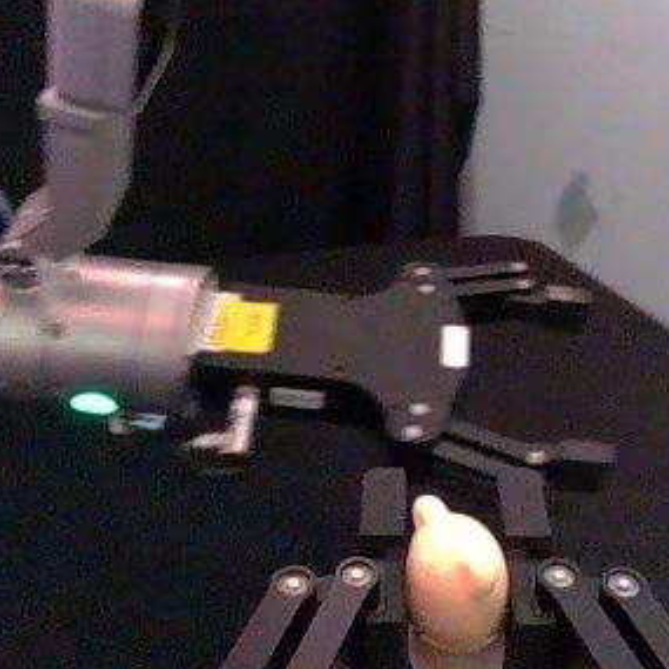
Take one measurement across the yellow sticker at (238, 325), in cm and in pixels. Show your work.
Real size: about 2.3 cm
Edges: (211, 320), (273, 333)
Size in pixels = sqrt((273 - 211)^2 + (333 - 320)^2) = 63 px
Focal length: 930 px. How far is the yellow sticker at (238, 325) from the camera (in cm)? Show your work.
Distance from the camera = focal length * real size / size in pixels = 930 * 2.3 / 63 = 34.0 cm
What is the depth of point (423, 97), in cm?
96.5
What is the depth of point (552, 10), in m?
0.810
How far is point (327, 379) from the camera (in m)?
0.325
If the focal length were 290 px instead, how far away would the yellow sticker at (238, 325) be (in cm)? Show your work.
Distance from the camera = focal length * real size / size in pixels = 290 * 2.3 / 63 = 10.6 cm
